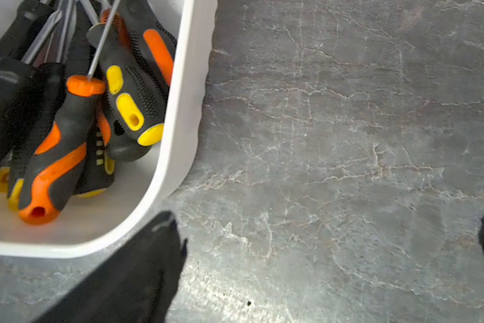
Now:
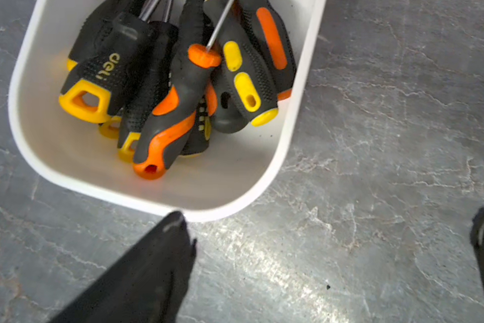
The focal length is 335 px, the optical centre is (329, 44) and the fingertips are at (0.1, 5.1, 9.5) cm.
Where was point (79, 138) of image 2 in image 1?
out of view
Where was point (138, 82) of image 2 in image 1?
[24, 126]
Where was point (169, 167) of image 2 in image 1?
[63, 208]
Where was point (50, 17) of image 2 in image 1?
out of view
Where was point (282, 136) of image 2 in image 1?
[161, 151]
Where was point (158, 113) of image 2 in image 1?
[40, 152]
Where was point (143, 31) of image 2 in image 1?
[23, 73]
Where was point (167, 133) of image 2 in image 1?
[50, 170]
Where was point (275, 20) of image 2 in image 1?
[165, 39]
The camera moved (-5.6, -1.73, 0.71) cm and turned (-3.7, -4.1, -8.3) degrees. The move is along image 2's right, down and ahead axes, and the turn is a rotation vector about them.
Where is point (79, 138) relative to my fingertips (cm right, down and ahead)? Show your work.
In image 1: out of view, so can't triangulate
Estimated depth: about 20.1 cm
Right of the camera: about -15.1 cm
Down from the camera: about 5.3 cm
From the fingertips = (right, down, depth) - fingertips = (-15.1, 5.3, 20.1) - (0.1, 5.1, 9.5) = (-15.2, 0.2, 10.6) cm
Between the fingers? no
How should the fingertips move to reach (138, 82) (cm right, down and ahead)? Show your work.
In image 1: (24, 126)
Lens distortion: small
Without the rotation = (24, 126) rotated by (3.7, 4.1, 8.3) degrees = (61, 59)
Shift in x = 61 - 138 = -77 px
Pixels from centre = 61 - 329 = -268 px
Depth = (focal length * move right - pixels from centre * move ahead) / shift = (335 * (-5.6) - (-268) * 0.71) / (-77) = (-1876 - (-190.28)) / (-77) = -1685.72 / (-77) = 21.9 cm
Right of the camera = (x - centre x) * depth / focal length = (138 - 329) * 21.9 / 335 = -12.5 cm
Down from the camera = (y - centre y) * depth / focal length = (82 - 44) * 21.9 / 335 = 2.5 cm
From the fingertips = (right, down, depth) - fingertips = (-12.5, 2.5, 21.9) - (0.1, 5.1, 9.5) = (-12.6, -2.6, 12.4) cm
Between the fingers? no
